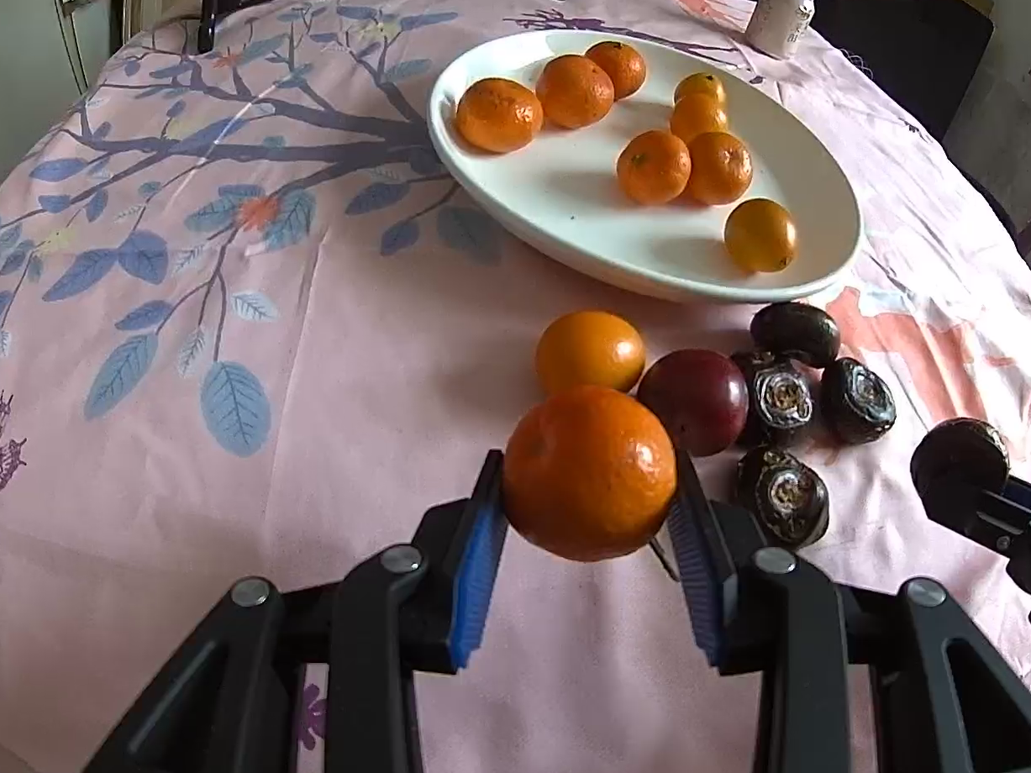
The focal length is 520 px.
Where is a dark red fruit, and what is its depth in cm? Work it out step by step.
Position in the image: (695, 391)
Opposite edges: (665, 355), (733, 440)
Apparent size = sqrt((733 - 665)**2 + (440 - 355)**2) = 109 px
Actual size ~ 3.9 cm
Distance = focal length * actual size / apparent size = 520 * 3.9 / 109 = 18.6 cm
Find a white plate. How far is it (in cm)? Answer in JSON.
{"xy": [554, 193], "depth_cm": 25.5}
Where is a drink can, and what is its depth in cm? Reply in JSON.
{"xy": [784, 12], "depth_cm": 46.5}
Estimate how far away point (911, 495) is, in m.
0.199
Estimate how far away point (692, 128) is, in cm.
29.2
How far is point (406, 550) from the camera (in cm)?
8.0
